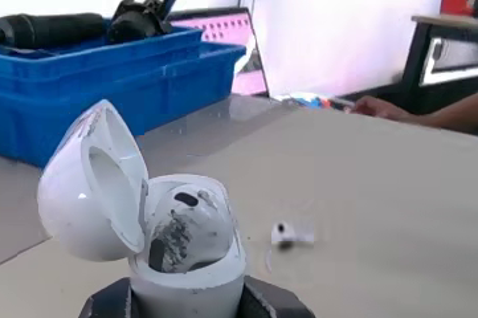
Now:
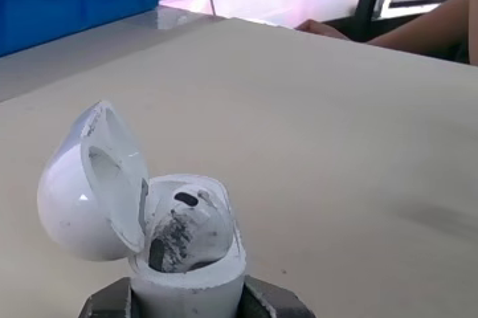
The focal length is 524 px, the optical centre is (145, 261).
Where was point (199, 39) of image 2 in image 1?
[277, 130]
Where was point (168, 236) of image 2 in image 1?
moved
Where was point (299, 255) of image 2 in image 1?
out of view
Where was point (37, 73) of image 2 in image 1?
hidden
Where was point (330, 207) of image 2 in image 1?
out of view
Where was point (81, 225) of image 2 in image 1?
moved
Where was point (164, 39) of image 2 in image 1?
[243, 131]
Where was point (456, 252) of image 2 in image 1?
out of view
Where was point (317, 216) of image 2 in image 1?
out of view
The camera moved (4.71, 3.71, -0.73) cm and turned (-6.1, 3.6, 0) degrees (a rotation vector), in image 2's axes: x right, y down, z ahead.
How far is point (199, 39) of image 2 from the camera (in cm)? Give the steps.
Same point in image 1: (277, 130)
Lens distortion: small
Corrected for the turn = (277, 130) rotated by (6.1, -3.6, 0) degrees = (246, 71)
Parallax in x = 246 - 199 = 47 px
Pixels from centre = 246 - 145 = 101 px
Depth = (focal length × move right - pixels from centre × move ahead) / parallax = (524 × 4.71 - 101 × (-0.73)) / 47 = (2468.04 - (-73.73)) / 47 = 2541.77 / 47 = 54.1 cm
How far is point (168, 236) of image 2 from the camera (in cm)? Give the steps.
Same point in image 1: it moved, so can't triangulate
Depth by eye ≈ 8.4 cm
